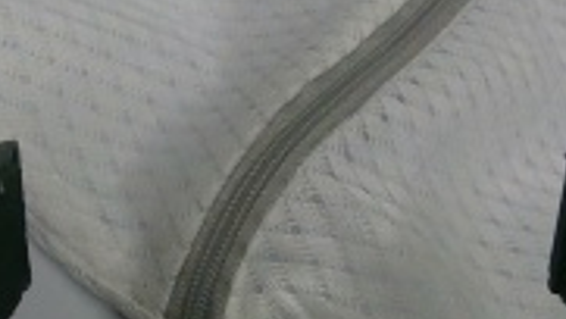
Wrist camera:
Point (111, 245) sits 0.135 meters from the camera.
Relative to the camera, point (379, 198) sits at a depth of 0.149 meters.
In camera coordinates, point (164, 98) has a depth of 0.152 meters.
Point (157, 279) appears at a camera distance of 0.133 meters.
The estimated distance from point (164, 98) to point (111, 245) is 0.036 meters.
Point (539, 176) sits 0.166 meters from the camera.
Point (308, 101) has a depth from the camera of 0.159 meters.
